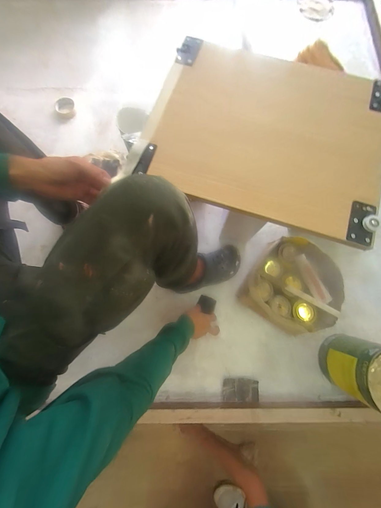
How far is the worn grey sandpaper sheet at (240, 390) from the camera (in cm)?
64.2
